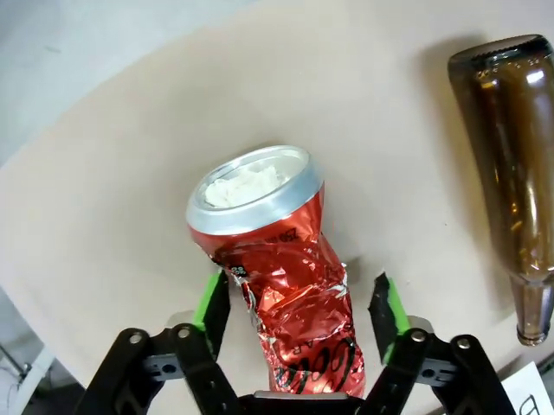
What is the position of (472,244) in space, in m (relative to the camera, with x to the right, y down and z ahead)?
(0.111, 0.018, 0.155)

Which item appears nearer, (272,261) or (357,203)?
(272,261)

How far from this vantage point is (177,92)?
0.123 meters

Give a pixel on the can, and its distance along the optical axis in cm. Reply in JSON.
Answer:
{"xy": [279, 259], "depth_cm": 11.0}

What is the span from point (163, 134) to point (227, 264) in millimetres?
64

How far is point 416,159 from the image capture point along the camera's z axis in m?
0.138

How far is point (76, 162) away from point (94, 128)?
0.067 ft

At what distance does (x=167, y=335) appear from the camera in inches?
3.94

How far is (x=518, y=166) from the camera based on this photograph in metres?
0.099

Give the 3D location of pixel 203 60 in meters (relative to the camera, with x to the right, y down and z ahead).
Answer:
(-0.031, -0.064, 0.120)

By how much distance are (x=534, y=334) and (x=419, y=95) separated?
0.555 feet

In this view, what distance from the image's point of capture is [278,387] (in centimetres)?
12.4

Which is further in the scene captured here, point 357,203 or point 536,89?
point 357,203

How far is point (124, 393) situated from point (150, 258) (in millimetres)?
83

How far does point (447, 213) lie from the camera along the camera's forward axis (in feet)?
0.484

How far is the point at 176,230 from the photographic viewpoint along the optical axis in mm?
144

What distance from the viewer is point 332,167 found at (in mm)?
137
